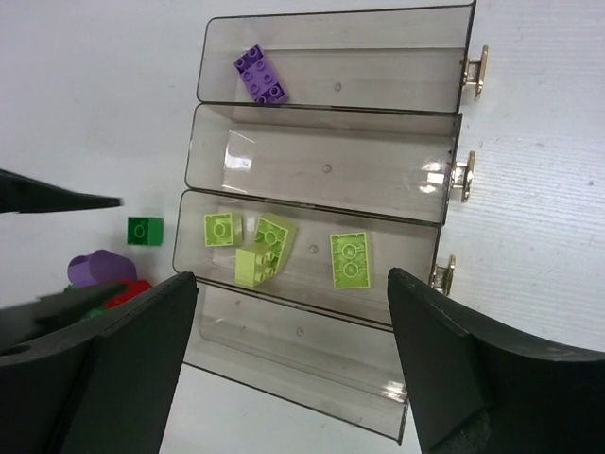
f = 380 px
[request] If you extend the line from the green brick seen at (146, 231) through the lime-green studded brick seen at (352, 273) beyond the lime-green studded brick seen at (352, 273), does it keep heading left or right horizontally?
[reply] right
[request] Sweeping a vertical line from the image's left edge toward its right, would it reach the purple round lego seen at (101, 267) before the lime-green studded brick seen at (352, 273)?
[reply] yes
[request] Hit the purple round lego seen at (101, 267) sideways toward the farthest side edge of the frame. Which way is that, left or right?
[reply] right
